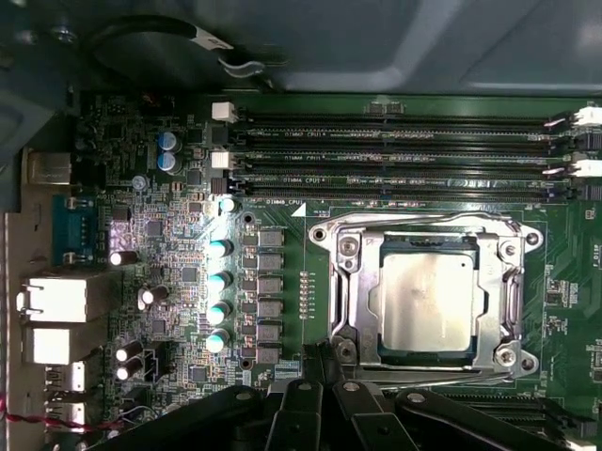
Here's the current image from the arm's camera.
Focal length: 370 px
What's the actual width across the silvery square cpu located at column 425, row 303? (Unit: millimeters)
That'd be about 40 millimeters.

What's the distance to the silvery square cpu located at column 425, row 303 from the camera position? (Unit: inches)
I'd estimate 6.2 inches.

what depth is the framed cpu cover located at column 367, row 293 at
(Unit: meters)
Estimated at 0.160 meters.

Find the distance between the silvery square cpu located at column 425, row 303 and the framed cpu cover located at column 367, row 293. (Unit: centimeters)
My estimate is 2.5 centimeters.

